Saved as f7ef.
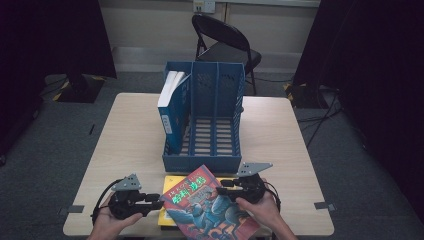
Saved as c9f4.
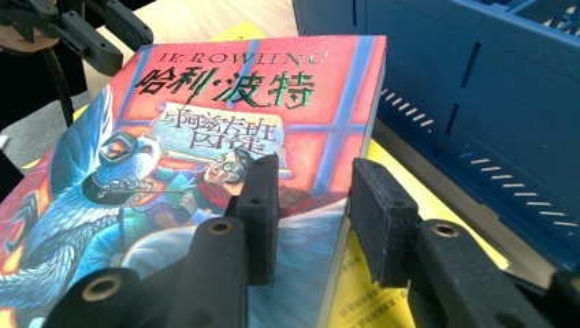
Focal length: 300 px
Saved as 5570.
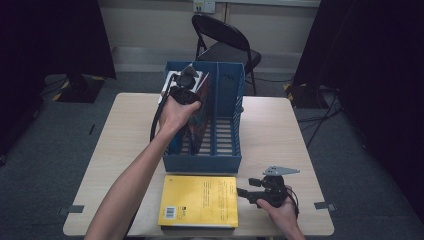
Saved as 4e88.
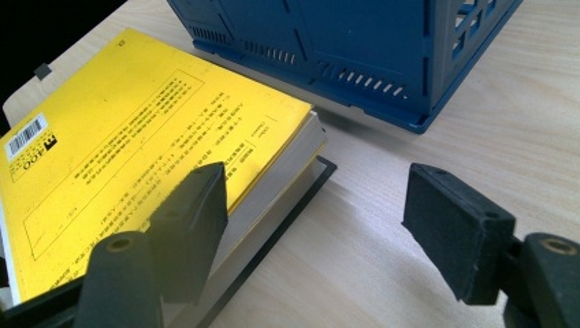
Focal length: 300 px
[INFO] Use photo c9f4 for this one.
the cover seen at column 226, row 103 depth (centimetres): 14.6
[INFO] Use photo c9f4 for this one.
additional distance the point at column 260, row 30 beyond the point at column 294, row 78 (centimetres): 17.8
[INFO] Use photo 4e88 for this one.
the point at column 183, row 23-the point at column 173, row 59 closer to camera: point at column 173, row 59
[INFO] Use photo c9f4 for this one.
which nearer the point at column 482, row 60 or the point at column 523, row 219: point at column 482, row 60
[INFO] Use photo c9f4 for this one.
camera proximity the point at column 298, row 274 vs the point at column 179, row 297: point at column 179, row 297
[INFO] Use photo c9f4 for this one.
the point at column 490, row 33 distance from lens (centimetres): 11.6
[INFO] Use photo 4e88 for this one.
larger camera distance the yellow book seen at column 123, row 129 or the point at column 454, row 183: yellow book seen at column 123, row 129
